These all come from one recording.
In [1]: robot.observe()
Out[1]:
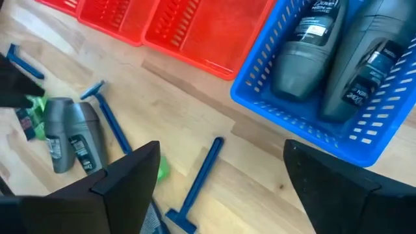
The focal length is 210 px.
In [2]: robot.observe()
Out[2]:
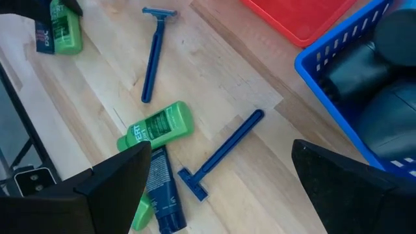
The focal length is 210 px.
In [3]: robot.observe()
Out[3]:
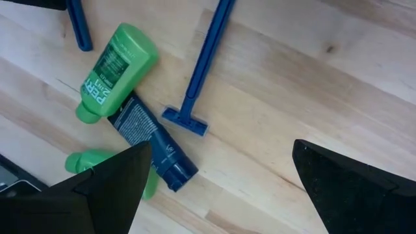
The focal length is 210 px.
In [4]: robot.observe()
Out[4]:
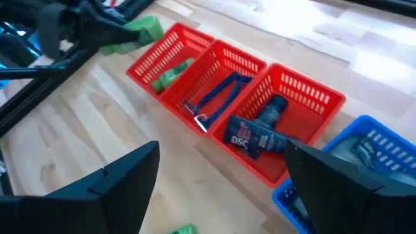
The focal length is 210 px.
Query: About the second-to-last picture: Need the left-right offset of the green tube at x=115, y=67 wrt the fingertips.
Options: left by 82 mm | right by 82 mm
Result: left by 82 mm
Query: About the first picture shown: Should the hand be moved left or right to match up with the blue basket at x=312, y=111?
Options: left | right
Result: right
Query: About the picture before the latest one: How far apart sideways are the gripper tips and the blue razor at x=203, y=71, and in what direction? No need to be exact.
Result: Left by 13 mm.
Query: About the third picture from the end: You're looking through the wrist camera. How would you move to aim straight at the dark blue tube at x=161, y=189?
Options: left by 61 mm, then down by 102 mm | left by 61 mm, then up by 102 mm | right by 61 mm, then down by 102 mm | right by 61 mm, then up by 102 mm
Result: left by 61 mm, then down by 102 mm
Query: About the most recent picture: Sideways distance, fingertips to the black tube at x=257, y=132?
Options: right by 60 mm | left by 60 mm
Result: right by 60 mm
